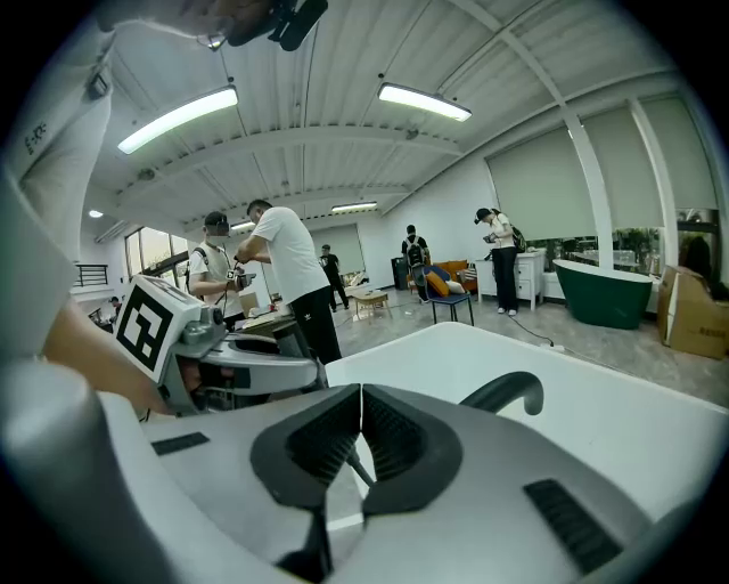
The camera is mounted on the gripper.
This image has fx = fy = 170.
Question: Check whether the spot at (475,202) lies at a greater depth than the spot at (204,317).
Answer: yes

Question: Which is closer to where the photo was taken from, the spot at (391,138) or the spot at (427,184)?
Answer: spot at (391,138)

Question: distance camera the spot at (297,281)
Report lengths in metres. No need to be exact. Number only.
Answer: 1.0

